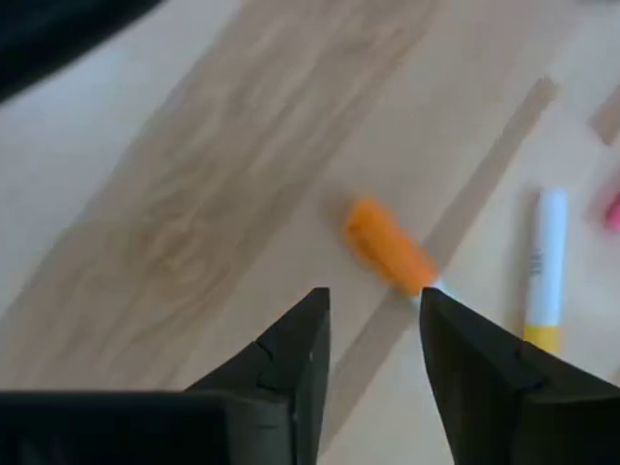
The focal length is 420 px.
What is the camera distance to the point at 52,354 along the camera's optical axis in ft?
0.389

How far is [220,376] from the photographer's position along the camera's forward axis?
0.063 meters

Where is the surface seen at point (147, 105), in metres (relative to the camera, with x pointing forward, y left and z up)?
(0.114, 0.043, 0.034)

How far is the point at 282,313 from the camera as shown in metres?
0.133

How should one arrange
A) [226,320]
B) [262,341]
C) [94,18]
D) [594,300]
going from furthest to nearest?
1. [594,300]
2. [226,320]
3. [94,18]
4. [262,341]

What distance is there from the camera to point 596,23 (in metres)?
0.145

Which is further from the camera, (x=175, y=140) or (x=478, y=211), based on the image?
(x=478, y=211)

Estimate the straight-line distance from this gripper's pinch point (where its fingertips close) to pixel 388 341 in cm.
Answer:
4.2

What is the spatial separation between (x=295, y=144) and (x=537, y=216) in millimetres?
94

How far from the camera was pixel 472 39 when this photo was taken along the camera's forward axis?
0.134m

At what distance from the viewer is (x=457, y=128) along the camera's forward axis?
0.138 m

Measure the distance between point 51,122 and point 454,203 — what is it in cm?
12.1

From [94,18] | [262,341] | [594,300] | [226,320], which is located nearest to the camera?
[262,341]

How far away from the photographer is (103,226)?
0.117 meters

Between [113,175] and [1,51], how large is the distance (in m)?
0.036

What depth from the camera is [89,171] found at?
0.113 m

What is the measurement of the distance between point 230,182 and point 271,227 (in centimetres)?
1.8

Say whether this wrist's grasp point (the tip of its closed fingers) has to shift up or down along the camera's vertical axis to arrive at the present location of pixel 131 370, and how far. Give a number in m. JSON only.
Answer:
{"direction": "down", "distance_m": 0.020}

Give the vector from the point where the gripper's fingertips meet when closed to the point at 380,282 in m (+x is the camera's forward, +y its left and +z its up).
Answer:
(0.032, -0.006, 0.003)

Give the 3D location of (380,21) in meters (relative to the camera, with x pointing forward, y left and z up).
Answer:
(0.126, -0.021, 0.064)

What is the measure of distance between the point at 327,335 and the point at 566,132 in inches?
4.88

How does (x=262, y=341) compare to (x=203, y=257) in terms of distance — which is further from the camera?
(x=203, y=257)

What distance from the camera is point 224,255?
126 millimetres

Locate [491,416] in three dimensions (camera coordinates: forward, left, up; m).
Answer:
(0.066, -0.030, -0.030)

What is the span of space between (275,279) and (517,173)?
0.309ft

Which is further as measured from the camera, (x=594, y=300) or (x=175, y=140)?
(x=594, y=300)

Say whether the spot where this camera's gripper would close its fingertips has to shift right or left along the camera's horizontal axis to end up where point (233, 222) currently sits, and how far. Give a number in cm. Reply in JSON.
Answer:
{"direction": "left", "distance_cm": 4.0}
